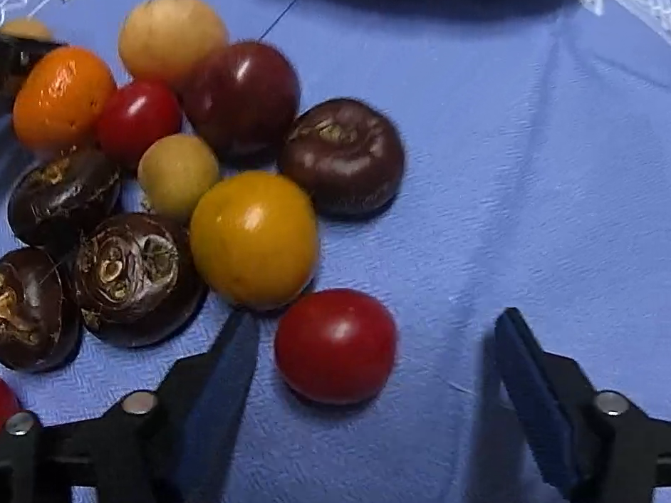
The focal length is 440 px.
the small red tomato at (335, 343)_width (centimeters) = 3.0
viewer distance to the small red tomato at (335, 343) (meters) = 0.100
